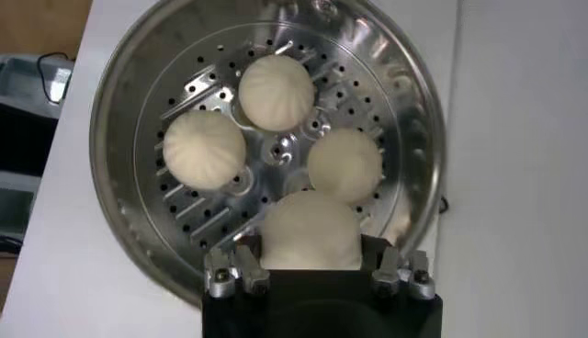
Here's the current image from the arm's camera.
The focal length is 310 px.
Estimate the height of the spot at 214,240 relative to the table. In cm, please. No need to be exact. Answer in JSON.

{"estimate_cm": 15}

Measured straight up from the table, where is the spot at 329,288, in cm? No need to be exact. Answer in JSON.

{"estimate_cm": 34}

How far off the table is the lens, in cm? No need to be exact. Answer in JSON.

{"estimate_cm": 46}

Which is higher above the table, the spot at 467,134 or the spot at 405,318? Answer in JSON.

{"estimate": "spot at 405,318"}

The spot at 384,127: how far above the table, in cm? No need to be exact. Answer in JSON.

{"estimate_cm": 16}

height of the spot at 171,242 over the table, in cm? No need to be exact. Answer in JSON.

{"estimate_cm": 15}

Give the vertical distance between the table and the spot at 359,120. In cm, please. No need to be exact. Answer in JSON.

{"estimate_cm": 15}

